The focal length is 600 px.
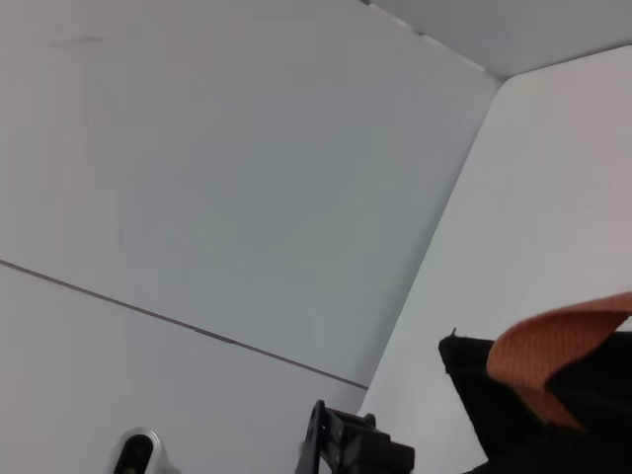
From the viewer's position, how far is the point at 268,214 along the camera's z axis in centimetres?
67.8

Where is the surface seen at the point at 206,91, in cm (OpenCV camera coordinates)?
(-12.4, -15.7, 64.0)

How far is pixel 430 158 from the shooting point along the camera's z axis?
734 millimetres

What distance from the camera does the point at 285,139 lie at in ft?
2.21

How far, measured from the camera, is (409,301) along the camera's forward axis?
2.378ft

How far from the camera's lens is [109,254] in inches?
24.79

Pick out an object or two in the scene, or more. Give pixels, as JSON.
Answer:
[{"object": "strap", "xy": [557, 347]}]

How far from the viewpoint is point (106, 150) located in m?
0.62

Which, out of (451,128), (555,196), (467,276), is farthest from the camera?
(451,128)

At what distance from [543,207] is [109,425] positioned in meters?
0.50

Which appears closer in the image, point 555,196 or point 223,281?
point 555,196

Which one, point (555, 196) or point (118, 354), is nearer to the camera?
point (555, 196)

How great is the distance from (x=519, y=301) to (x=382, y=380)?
226mm

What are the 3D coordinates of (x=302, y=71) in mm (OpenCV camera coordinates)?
(-23, -187, 671)

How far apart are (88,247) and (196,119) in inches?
6.84

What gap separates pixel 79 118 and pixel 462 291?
0.43 meters

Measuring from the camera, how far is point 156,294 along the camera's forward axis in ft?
2.13

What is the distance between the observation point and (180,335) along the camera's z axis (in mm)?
662
